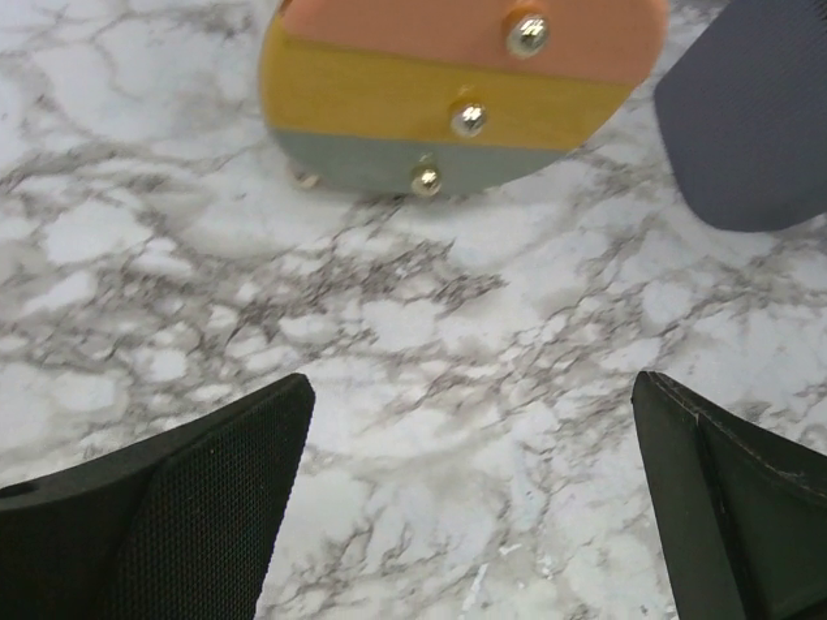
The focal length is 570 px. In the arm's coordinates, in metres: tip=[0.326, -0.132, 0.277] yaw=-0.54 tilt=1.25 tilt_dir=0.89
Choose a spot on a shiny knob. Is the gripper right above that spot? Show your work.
Shiny knob: pixel (529, 34)
Where the gripper would land: (323, 464)
Offset right in the image ≈ 0.047 m
Offset up in the image ≈ 0.186 m
Image right, in the arm's axes = (cos(yaw), sin(yaw)) = (cos(-0.54), sin(-0.54)) = (0.858, -0.514)
Image up, in the arm's axes = (-sin(yaw), cos(yaw)) = (0.514, 0.858)
Move = offset right * image right + offset up * image up = 0.047 * (0.858, -0.514) + 0.186 * (0.514, 0.858) = (0.136, 0.135) m
New position = tip + move = (0.326, -0.132) + (0.136, 0.135) = (0.462, 0.003) m
Length of the move = sqrt(0.136^2 + 0.135^2) = 0.192 m
Lined up (within 0.02 m)? 0.192 >= 0.02, so no
